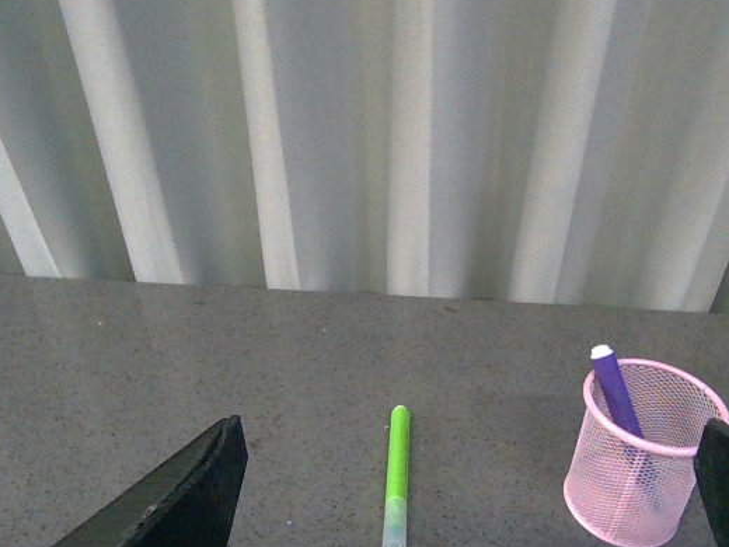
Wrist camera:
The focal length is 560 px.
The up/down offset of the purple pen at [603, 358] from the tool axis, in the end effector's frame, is 13.3 centimeters down.
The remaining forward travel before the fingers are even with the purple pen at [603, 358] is 22.9 centimeters.
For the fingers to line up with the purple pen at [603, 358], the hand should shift 11.5 centimeters right.
